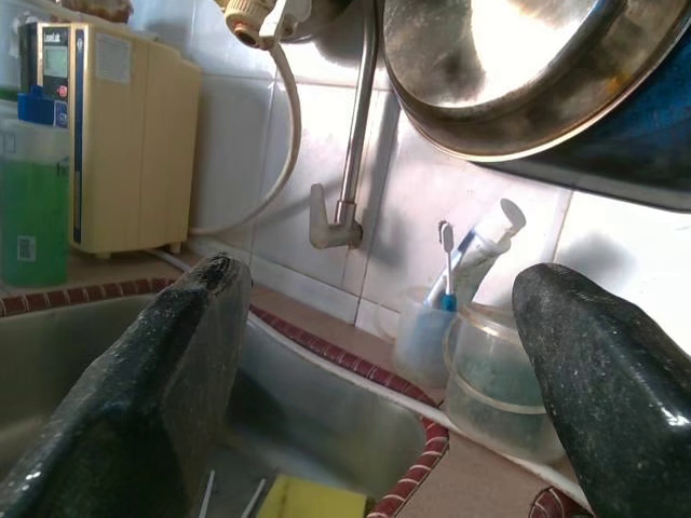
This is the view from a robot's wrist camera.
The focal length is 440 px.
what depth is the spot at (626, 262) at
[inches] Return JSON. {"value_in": 14.6}
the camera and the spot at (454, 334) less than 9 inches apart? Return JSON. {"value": false}
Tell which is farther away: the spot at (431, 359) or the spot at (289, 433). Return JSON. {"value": "spot at (289, 433)"}
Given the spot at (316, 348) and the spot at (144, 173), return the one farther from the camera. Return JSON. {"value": "spot at (144, 173)"}
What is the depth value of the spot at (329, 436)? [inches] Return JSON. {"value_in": 17.9}
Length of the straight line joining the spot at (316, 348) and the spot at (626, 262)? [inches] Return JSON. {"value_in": 12.0}
